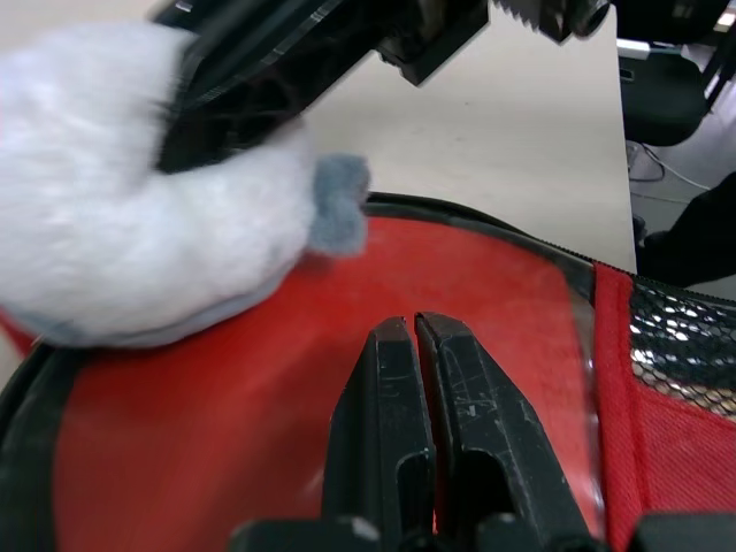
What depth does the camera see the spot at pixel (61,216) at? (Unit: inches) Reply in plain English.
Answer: The spot at pixel (61,216) lies at roughly 3.2 inches from the camera.
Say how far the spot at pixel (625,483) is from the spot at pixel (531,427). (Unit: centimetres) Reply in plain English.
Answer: The estimated distance from the spot at pixel (531,427) to the spot at pixel (625,483) is 7.1 centimetres.
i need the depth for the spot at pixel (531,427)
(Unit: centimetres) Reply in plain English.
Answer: From the lens, the spot at pixel (531,427) is about 6.4 centimetres away.
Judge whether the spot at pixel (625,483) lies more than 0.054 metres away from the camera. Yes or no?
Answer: yes
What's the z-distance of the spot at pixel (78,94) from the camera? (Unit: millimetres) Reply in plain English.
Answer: Along the camera's viewing axis, the spot at pixel (78,94) is 79 millimetres out.
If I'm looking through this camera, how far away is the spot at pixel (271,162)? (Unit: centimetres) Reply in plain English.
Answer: Relative to the camera, the spot at pixel (271,162) sits at a depth of 11.2 centimetres.
